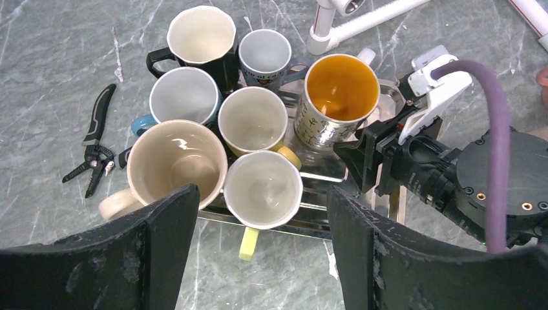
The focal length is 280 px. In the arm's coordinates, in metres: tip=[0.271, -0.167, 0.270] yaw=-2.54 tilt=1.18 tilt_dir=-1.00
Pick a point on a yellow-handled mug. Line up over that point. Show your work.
Yellow-handled mug: at (263, 185)
Going straight down, the gripper lands at: (259, 214)
Gap right in the image ≈ 0.003 m
Gap up in the image ≈ 0.033 m
Image right, in the arm's axes = (cos(yaw), sin(yaw)) = (cos(-2.54), sin(-2.54)) = (-0.824, -0.566)
Image up, in the arm's axes = (-sin(yaw), cos(yaw)) = (0.566, -0.824)
Move = gap right · image right + gap up · image up = 0.003 · (-0.824, -0.566) + 0.033 · (0.566, -0.824) = (0.016, -0.029) m
Target = tip + move = (0.271, -0.167) + (0.016, -0.029) = (0.287, -0.196) m
Distance to move = √(0.016² + (-0.029)²) = 0.033 m
Lined up before moving (within 0.02 m)? 0.033 ≥ 0.02, so no
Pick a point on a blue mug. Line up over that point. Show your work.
Blue mug: at (185, 98)
Going straight down, the gripper lands at: (259, 214)
Gap right in the image ≈ -0.098 m
Gap up in the image ≈ 0.147 m
Image right, in the arm's axes = (cos(yaw), sin(yaw)) = (cos(-2.54), sin(-2.54)) = (-0.824, -0.566)
Image up, in the arm's axes = (-sin(yaw), cos(yaw)) = (0.566, -0.824)
Move = gap right · image right + gap up · image up = -0.098 · (-0.824, -0.566) + 0.147 · (0.566, -0.824) = (0.164, -0.066) m
Target = tip + move = (0.271, -0.167) + (0.164, -0.066) = (0.435, -0.233) m
Distance to move = √(0.164² + (-0.066)²) = 0.177 m
Lined up before moving (within 0.02 m)? 0.177 ≥ 0.02, so no
